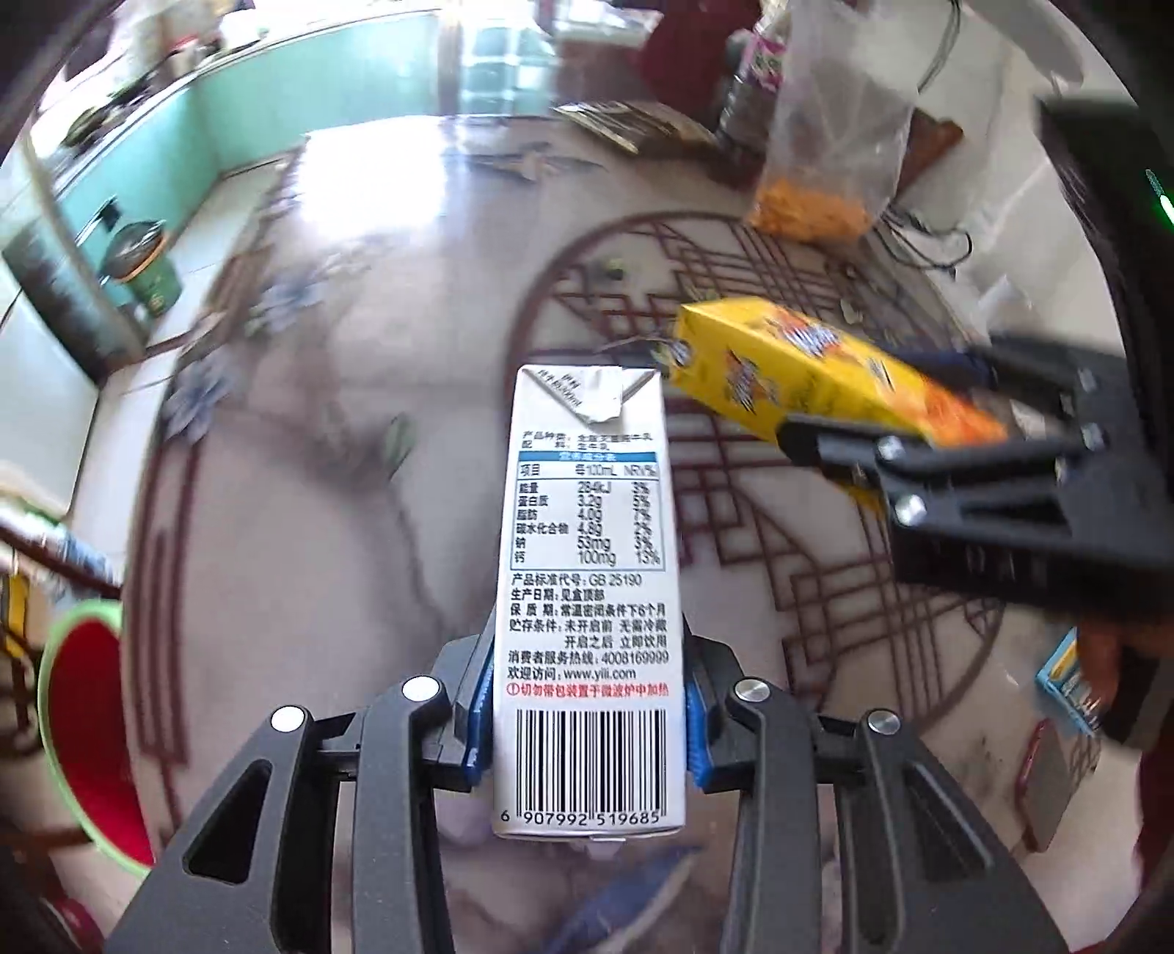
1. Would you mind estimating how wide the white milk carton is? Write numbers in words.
Four centimetres.
